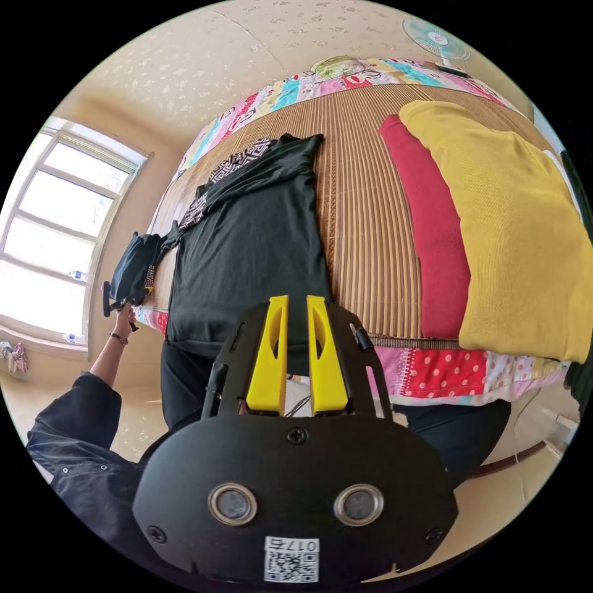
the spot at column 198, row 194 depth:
0.48 meters.
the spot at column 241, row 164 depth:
0.41 meters.
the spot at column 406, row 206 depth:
0.19 meters.
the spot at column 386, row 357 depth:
0.18 meters.
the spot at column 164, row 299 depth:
0.47 meters.
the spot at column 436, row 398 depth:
0.15 meters.
